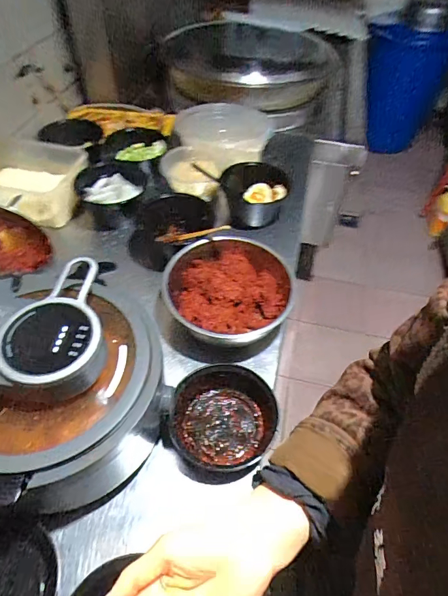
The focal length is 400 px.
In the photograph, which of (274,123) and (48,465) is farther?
(274,123)

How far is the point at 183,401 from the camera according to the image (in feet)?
2.19

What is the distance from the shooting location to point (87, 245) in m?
0.95

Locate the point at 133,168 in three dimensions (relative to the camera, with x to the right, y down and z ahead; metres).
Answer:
(-0.228, -0.326, 0.995)

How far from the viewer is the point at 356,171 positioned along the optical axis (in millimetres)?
1522

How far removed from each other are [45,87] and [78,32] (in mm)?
370

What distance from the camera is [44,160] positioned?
1057 millimetres

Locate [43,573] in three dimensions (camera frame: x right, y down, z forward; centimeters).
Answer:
(-23.2, 35.5, 50.8)

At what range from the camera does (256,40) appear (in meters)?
1.29

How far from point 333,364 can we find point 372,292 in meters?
0.56

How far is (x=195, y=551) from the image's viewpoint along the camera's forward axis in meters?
0.31

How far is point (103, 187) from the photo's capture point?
3.145ft

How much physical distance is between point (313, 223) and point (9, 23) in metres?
1.15

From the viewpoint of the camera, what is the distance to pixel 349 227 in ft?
8.35

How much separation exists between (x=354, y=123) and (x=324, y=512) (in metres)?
2.06

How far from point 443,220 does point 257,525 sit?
2346 mm

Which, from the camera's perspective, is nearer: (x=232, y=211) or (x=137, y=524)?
(x=137, y=524)

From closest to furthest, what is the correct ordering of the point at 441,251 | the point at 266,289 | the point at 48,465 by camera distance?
the point at 48,465, the point at 266,289, the point at 441,251

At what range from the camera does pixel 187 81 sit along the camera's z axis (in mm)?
1484

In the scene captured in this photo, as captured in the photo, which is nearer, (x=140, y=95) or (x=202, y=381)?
(x=202, y=381)

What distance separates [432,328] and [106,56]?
1.71 meters

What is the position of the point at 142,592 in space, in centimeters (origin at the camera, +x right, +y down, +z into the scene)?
(-6.4, 23.0, 30.9)

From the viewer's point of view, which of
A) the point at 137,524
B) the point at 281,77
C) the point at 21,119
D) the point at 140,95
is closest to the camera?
the point at 137,524
